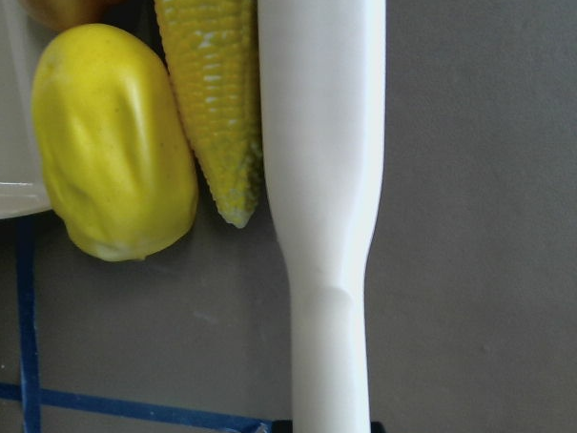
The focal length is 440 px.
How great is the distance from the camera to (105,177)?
0.524 feet

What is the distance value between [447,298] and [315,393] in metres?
0.118

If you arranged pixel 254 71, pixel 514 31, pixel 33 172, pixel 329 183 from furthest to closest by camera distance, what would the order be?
1. pixel 33 172
2. pixel 514 31
3. pixel 254 71
4. pixel 329 183

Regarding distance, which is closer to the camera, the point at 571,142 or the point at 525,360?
the point at 571,142

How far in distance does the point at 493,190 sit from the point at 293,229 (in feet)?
0.392

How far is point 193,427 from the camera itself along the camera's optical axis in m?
0.237

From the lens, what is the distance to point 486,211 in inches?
7.88

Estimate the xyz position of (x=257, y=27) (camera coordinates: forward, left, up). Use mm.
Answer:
(146, 10, 63)

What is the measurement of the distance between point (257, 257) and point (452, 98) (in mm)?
115

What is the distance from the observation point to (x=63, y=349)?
0.768 feet

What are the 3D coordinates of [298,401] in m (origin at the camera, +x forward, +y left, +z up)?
(0.118, -0.003, -0.049)

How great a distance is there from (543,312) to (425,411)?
0.246 feet

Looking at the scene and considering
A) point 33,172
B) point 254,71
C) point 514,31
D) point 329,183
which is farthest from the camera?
point 33,172

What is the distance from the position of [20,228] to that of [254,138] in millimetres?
142

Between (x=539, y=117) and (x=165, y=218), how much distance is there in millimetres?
164

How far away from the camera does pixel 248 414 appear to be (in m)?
0.233

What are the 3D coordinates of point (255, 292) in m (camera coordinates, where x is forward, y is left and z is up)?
(0.219, 0.017, -0.038)

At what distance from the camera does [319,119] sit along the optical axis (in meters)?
0.118

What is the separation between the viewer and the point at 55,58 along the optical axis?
0.510 ft

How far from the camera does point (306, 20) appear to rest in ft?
0.389

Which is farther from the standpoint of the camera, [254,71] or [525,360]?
[525,360]

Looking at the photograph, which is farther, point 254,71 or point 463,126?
point 463,126

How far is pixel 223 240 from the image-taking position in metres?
0.214
